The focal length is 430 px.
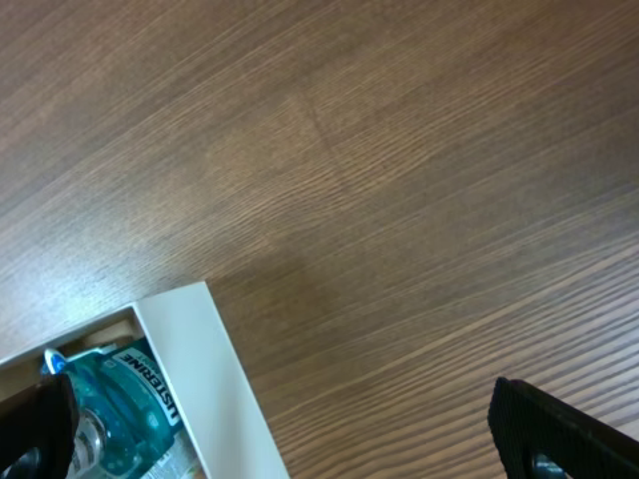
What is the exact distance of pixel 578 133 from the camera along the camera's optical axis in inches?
12.11

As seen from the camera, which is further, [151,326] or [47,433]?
[151,326]

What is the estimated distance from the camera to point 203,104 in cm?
35.1

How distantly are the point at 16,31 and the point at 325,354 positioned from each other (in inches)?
15.79

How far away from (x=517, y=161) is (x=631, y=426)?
0.199 meters

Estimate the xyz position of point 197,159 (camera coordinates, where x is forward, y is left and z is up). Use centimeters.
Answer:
(35.2, 10.1, 6.7)

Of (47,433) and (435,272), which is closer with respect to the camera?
(47,433)

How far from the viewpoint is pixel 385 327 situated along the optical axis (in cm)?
33.2

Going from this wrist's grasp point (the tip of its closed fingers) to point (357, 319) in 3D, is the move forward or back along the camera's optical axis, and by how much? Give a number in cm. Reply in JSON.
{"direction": "forward", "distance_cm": 24.1}

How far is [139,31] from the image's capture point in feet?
1.174

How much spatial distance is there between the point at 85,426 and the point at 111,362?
0.041 metres

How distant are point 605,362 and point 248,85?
0.332m

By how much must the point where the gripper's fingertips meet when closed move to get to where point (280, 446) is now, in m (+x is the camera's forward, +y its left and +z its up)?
(0.252, 0.026, -0.133)

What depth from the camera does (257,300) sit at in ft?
1.140

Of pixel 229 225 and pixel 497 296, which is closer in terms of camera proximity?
pixel 497 296

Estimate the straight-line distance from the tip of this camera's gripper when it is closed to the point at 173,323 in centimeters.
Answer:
20.5

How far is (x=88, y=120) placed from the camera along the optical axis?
14.47 inches

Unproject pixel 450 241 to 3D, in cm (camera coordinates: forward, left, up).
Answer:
(32.3, -9.6, -0.1)

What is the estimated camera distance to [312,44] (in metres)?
0.335

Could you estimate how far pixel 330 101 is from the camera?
1.096 feet

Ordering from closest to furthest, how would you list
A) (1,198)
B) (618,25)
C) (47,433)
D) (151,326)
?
(47,433), (151,326), (618,25), (1,198)

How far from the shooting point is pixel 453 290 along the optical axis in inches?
12.74

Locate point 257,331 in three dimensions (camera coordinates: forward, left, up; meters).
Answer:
(0.348, 0.051, -0.075)

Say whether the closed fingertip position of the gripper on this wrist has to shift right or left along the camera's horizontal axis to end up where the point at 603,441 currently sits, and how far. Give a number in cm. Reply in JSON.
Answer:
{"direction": "right", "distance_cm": 4.9}

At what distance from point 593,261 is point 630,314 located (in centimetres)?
4.3

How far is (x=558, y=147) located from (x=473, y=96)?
6.8 cm

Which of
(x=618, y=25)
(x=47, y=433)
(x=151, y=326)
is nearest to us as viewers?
(x=47, y=433)
